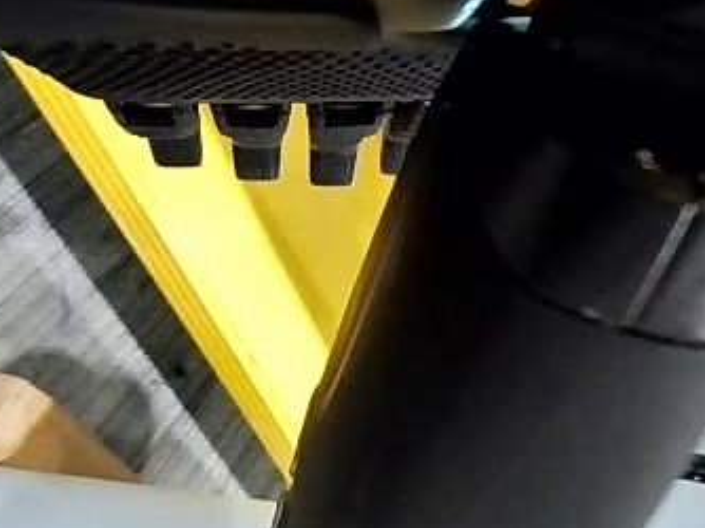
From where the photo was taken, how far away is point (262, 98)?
91 mm

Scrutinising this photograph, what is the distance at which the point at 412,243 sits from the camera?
5.9 centimetres

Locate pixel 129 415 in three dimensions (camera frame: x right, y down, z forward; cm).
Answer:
(-23.0, 15.6, 64.7)

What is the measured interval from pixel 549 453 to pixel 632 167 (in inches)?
1.06

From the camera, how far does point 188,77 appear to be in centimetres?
7.9

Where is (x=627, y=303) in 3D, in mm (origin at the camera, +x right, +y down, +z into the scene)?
(22, 3, 52)

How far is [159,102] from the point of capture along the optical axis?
0.299 feet

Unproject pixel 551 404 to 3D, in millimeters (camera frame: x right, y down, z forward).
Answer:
(17, 12, 57)

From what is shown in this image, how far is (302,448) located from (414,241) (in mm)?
34

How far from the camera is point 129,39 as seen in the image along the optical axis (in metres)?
0.06

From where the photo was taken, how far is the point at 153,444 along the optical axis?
0.68 m

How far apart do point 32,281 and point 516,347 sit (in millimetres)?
586

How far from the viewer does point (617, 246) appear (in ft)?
0.17

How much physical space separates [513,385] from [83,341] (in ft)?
2.01

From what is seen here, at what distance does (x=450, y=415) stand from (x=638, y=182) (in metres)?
0.03

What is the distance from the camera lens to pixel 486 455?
0.201 feet

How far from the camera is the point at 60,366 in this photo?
22.93 inches
